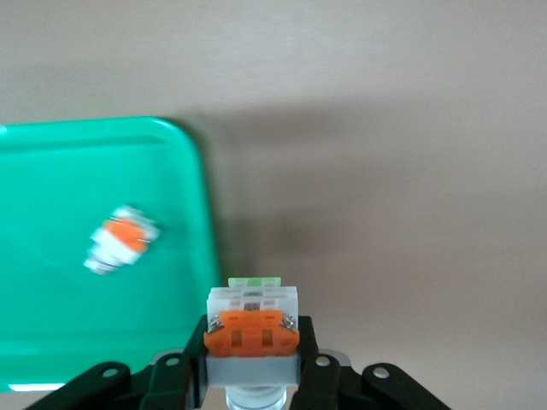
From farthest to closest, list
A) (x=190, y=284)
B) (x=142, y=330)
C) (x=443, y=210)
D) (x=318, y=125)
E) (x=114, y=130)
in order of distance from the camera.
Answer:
1. (x=142, y=330)
2. (x=190, y=284)
3. (x=443, y=210)
4. (x=318, y=125)
5. (x=114, y=130)

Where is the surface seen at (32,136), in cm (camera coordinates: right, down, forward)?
(-18.2, -5.4, 24.5)

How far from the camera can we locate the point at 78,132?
24.4cm

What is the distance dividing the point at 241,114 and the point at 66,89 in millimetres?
141

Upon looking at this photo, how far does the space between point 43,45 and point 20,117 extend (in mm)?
62

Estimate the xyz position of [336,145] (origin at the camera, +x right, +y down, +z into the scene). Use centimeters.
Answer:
(5.0, -5.2, 27.5)

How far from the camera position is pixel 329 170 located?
282 mm

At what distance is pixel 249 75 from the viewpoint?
25.6cm

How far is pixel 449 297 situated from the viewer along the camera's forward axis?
1.068ft

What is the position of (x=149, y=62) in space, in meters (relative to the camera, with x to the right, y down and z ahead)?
(-0.098, -0.113, 0.254)

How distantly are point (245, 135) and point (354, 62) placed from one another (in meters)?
0.10

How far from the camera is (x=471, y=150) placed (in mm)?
274

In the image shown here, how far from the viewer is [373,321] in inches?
13.28

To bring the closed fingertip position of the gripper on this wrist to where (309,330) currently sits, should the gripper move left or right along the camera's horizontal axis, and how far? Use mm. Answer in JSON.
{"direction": "right", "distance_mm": 25}

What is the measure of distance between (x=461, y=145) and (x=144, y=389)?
0.916 feet

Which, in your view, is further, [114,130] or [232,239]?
[232,239]

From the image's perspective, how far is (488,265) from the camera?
1.024 ft

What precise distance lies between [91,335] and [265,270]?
0.666 ft

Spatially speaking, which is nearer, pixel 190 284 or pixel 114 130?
pixel 114 130

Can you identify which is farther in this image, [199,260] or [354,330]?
[354,330]

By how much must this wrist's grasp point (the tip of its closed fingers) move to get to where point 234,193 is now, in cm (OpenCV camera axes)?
(-2.6, -7.6, 12.7)

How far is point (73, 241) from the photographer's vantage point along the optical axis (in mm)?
309

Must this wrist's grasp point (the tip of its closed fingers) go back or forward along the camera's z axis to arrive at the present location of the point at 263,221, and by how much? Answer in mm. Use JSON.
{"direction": "forward", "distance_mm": 136}

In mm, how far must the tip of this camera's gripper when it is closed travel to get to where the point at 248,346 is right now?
40

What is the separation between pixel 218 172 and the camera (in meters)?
0.28

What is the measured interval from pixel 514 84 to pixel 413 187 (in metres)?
0.11

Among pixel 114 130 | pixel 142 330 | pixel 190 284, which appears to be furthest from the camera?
pixel 142 330
